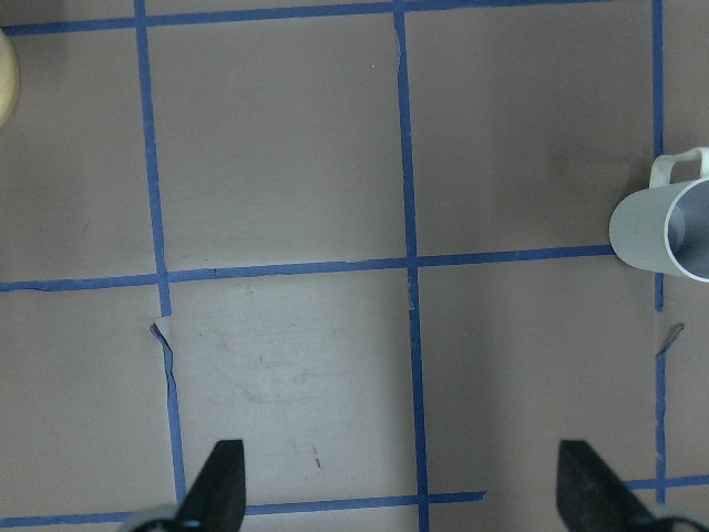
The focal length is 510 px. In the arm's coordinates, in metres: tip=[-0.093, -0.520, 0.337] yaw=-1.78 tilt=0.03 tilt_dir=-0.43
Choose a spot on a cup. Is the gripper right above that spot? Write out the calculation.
Cup: pixel (665, 228)
Going straight down, the gripper lands at: (368, 302)
Gap right in the picture ≈ 0.230 m
Gap up in the picture ≈ 0.068 m
Picture right, in the arm's axes = (cos(yaw), sin(yaw)) = (cos(-1.78), sin(-1.78)) = (-0.208, -0.978)
Picture up, in the arm's axes = (-sin(yaw), cos(yaw)) = (0.978, -0.208)
Move = gap right * picture right + gap up * picture up = 0.230 * (-0.208, -0.978) + 0.068 * (0.978, -0.208) = (0.019, -0.239) m
Goal = tip + move = (-0.093, -0.520) + (0.019, -0.239) = (-0.074, -0.759) m
Distance to move = sqrt(0.019^2 + (-0.239)^2) = 0.240 m
Lined up (within 0.02 m)? 0.240 >= 0.02, so no
